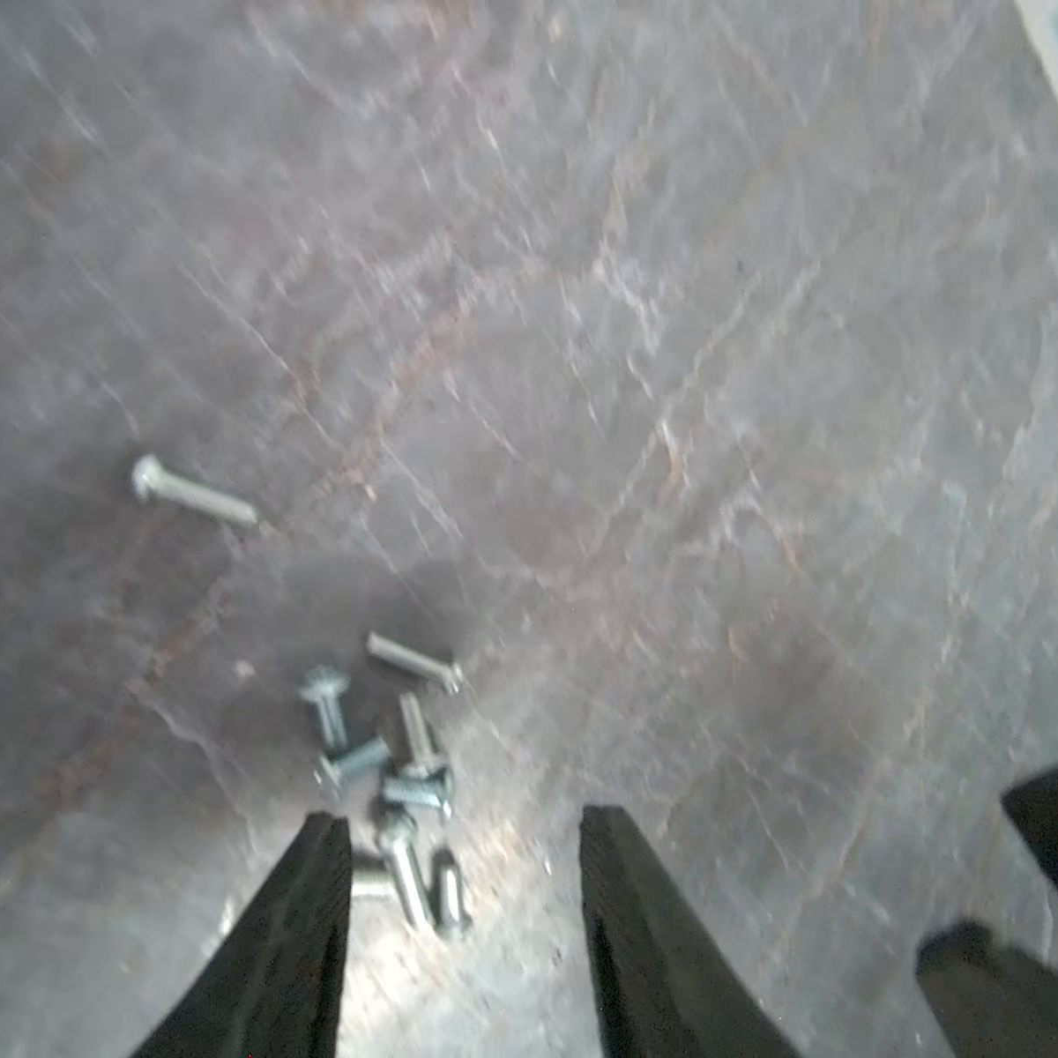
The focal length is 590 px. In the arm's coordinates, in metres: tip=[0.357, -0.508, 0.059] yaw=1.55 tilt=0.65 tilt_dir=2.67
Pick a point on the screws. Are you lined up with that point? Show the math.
Screws: at (419, 794)
Where the gripper would land if lowered straight down: (402, 772)
Error right in the picture ≈ 0.004 m
Error up in the picture ≈ -0.005 m
Picture right, in the arm's axes = (cos(yaw), sin(yaw)) = (cos(1.55), sin(1.55)) = (0.021, 1.000)
Picture up, in the arm's axes = (-sin(yaw), cos(yaw)) = (-1.000, 0.021)
Move = error right × picture right + error up × picture up = 0.004 × (0.021, 1.000) + (-0.005) × (-1.000, 0.021) = (0.005, 0.004) m
Target = tip + move = (0.357, -0.508) + (0.005, 0.004) = (0.362, -0.504) m
Length of the move = √(0.005² + 0.004²) = 0.006 m
Lined up (within 0.02 m)? 0.006 < 0.02, so yes
